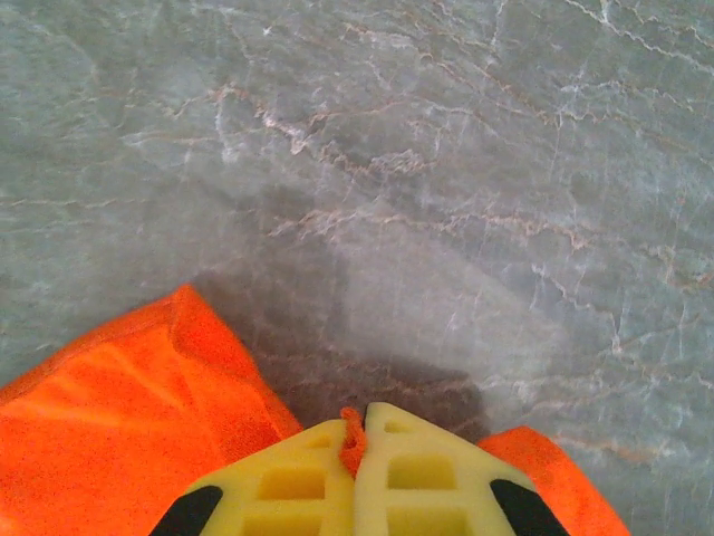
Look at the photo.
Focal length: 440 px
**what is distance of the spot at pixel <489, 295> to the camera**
0.184m, roughly.

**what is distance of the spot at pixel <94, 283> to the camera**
0.158m, roughly.

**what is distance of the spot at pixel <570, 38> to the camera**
0.177m, roughly.

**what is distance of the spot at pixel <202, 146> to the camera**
0.159m, roughly.

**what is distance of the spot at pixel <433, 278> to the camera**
0.179m, roughly.

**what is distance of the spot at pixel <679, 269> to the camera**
0.199m, roughly.

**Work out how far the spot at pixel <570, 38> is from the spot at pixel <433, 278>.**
My estimate is 0.112m.

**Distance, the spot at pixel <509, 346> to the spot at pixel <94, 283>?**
I get 0.167m.

